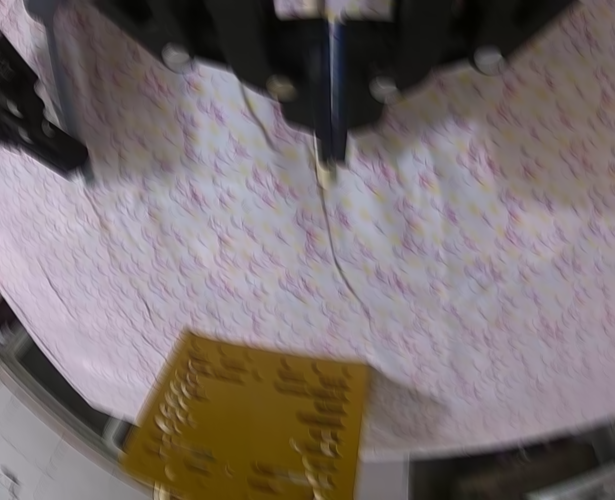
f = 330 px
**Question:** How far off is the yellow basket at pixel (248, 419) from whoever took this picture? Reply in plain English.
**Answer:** The estimated depth of the yellow basket at pixel (248, 419) from the camera is 19.8 centimetres.

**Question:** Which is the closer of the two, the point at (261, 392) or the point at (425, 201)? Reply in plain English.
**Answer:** Checking the point at (261, 392) against the point at (425, 201), the one with less depth is the point at (425, 201).

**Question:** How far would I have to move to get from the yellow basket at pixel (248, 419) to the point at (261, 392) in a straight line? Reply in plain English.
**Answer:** Taking depth into account, the yellow basket at pixel (248, 419) and the point at (261, 392) are 2.2 centimetres apart.

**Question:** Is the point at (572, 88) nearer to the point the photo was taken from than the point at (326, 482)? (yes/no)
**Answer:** Yes.

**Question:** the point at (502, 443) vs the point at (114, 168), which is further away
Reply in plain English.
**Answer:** Of the point at (502, 443) and the point at (114, 168), the more remote from the camera is the point at (502, 443).

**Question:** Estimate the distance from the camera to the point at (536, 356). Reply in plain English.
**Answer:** The range from the camera to the point at (536, 356) is 19.6 centimetres.

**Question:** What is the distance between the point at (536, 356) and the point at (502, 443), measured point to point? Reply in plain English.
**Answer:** The point at (536, 356) and the point at (502, 443) are 16.5 centimetres apart.

